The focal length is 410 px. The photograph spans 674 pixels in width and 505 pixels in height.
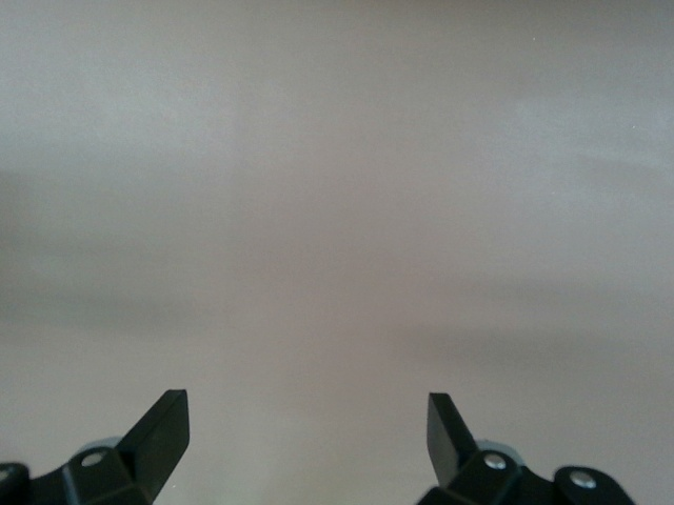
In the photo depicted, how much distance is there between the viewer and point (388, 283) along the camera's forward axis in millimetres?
555

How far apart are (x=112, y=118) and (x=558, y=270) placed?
627 mm

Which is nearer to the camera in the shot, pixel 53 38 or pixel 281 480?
pixel 53 38

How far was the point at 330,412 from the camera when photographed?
58.8 cm

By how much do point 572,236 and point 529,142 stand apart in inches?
5.44

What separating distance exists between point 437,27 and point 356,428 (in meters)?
0.552

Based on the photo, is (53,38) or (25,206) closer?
(53,38)

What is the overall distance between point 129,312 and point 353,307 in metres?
0.314

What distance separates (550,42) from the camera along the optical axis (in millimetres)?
502

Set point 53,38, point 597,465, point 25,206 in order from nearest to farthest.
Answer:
point 53,38, point 25,206, point 597,465

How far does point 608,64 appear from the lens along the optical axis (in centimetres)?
50.5

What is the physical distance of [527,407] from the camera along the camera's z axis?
58.0 centimetres

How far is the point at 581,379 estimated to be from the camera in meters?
0.572

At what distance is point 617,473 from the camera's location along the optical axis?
59.3 cm

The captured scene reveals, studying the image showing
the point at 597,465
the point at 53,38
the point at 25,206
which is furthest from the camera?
the point at 597,465

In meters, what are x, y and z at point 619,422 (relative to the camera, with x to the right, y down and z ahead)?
(0.403, 0.243, 0.581)

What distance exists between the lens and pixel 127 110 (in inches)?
20.71

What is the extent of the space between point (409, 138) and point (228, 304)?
0.330m

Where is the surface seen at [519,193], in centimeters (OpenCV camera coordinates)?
(23.6, -8.0, 53.3)

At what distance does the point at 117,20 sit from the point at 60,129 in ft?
0.523

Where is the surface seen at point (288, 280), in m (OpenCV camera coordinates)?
(-0.070, 0.036, 0.557)

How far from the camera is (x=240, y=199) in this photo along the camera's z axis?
21.30 inches

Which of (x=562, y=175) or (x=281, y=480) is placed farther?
(x=281, y=480)
